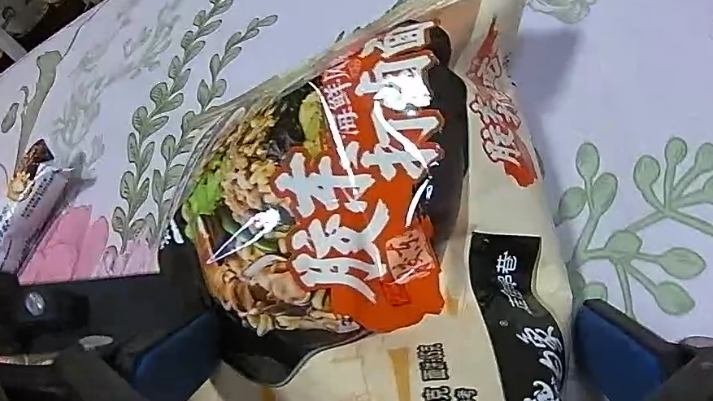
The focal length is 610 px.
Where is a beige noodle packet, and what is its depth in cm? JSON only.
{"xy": [367, 218], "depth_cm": 13.0}
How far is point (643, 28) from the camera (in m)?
0.18
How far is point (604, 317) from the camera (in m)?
0.12
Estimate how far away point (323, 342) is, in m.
0.12
